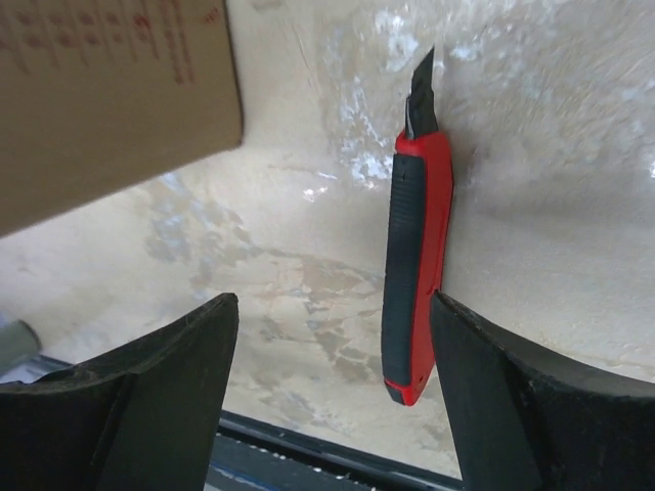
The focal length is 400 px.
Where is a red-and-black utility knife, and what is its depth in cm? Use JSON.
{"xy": [422, 176], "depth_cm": 15.8}
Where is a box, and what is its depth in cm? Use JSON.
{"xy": [119, 91], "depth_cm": 15.6}
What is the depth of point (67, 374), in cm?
7.5
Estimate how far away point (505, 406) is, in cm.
8.5
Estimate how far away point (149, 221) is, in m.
0.32
